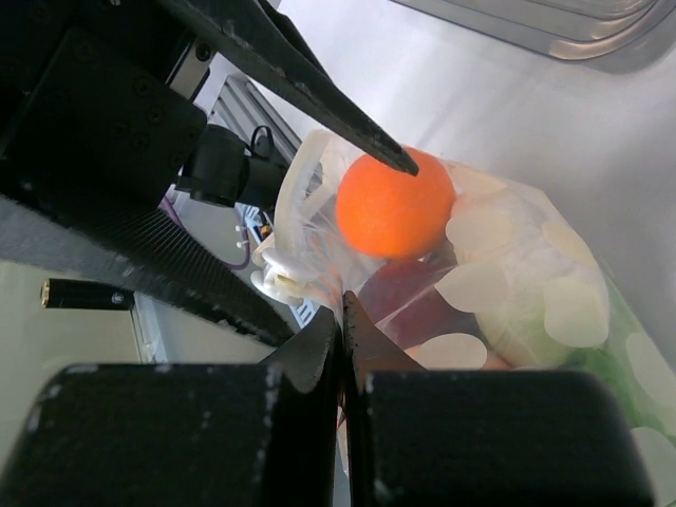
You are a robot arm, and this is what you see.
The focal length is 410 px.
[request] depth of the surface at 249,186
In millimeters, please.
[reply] 518 mm
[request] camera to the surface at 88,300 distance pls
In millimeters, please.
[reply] 889 mm
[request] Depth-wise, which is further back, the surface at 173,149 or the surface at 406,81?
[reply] The surface at 406,81
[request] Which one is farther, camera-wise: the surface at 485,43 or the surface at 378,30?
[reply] The surface at 378,30
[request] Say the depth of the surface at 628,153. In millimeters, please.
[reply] 276 mm
